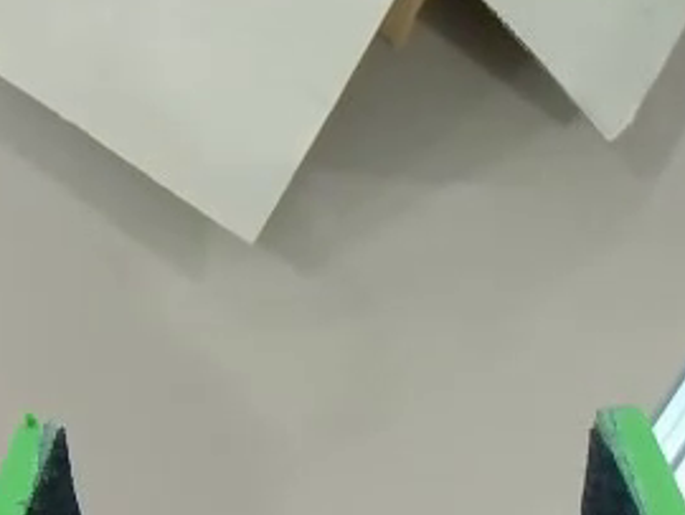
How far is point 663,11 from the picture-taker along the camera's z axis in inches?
14.28

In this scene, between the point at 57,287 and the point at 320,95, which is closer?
the point at 320,95

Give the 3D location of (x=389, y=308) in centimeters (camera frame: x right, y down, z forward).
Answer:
(2.1, 2.3, 40.5)

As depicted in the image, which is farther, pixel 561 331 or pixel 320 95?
pixel 561 331

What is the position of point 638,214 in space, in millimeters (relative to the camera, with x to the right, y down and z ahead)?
(136, -18, 409)

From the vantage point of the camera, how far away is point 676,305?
409 millimetres

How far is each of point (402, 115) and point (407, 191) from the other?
34mm

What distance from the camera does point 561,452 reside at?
407 mm

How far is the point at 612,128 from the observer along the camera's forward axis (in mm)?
368

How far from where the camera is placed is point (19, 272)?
40.1 cm

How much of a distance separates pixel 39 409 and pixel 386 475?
16.0 cm

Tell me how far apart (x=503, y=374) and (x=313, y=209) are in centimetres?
11.2

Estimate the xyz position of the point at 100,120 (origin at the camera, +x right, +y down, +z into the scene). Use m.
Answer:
(-0.100, -0.056, 0.368)

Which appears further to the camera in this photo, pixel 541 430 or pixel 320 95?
pixel 541 430

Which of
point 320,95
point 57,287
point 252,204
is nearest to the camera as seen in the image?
point 320,95

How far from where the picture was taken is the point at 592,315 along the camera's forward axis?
40.8cm

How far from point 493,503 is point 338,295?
0.118m

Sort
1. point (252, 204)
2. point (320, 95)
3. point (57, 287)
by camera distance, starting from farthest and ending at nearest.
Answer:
point (57, 287)
point (252, 204)
point (320, 95)

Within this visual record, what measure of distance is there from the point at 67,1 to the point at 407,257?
7.17 inches

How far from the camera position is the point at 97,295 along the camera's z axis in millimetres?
402

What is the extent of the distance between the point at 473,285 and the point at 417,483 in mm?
92

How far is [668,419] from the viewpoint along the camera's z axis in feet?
1.806

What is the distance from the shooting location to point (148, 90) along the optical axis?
35.4cm
